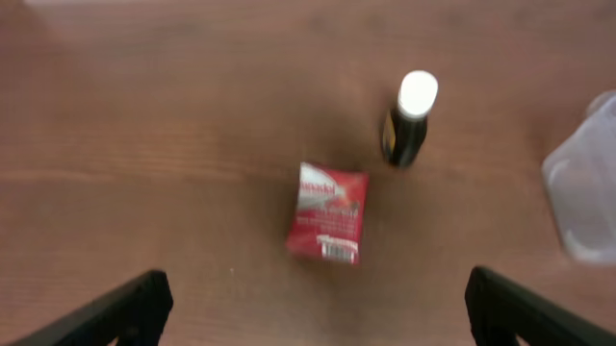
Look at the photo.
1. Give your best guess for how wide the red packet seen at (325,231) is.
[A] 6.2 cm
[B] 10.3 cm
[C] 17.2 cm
A
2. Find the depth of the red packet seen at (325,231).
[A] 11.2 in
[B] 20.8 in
A
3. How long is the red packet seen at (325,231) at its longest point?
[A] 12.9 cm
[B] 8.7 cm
B
